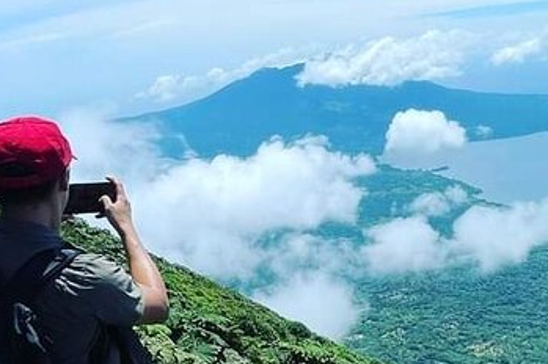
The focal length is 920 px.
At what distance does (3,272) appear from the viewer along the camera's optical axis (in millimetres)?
2771

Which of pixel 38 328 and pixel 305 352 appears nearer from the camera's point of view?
pixel 38 328

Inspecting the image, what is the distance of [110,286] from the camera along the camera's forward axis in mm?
2719

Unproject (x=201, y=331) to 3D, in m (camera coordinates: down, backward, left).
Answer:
(1.94, -11.78, 0.94)

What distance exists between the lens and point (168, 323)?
1111cm

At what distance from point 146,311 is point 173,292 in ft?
52.0

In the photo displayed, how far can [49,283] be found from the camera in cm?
269

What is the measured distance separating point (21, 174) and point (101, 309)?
496mm

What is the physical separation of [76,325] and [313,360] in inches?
414

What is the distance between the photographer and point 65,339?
2.69 metres

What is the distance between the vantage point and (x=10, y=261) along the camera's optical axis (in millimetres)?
2788

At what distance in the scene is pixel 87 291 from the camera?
2690mm

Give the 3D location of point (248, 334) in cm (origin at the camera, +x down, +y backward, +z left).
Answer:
(244, -1450, 40)

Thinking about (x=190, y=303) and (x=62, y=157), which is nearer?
(x=62, y=157)

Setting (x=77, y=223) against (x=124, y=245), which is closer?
(x=124, y=245)

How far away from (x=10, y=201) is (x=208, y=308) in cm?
1496

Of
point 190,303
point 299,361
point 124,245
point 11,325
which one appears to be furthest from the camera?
point 190,303

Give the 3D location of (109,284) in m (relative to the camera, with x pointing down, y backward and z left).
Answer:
(0.31, -2.72, 0.49)

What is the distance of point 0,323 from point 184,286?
65.0 ft

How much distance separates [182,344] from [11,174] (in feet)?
25.3

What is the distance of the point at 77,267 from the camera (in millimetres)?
2729

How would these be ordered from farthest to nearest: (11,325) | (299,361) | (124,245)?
(299,361), (124,245), (11,325)

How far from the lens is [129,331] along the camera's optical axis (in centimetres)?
285
